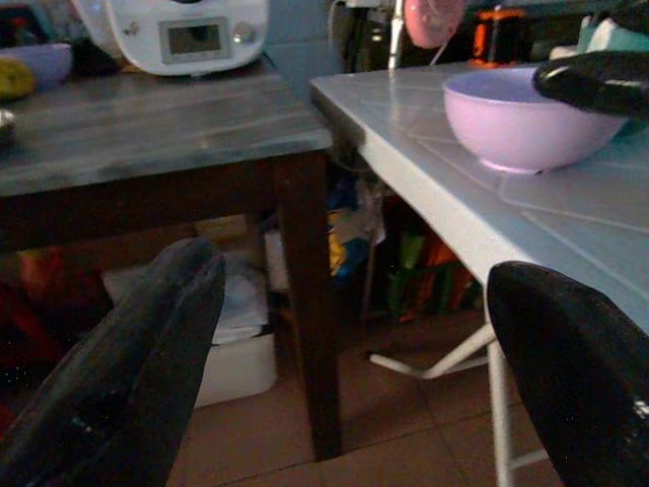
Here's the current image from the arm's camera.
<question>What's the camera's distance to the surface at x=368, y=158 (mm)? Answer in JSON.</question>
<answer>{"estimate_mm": 473}</answer>
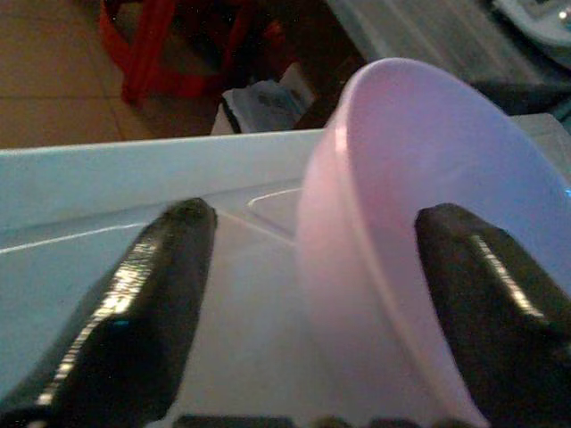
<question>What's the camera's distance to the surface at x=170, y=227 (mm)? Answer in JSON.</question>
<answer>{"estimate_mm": 78}</answer>
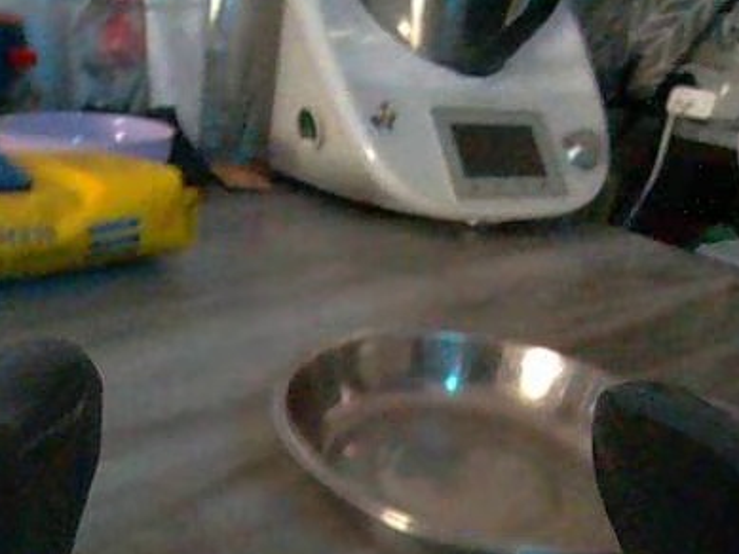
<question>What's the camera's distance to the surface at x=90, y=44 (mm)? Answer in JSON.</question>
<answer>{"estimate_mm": 684}</answer>
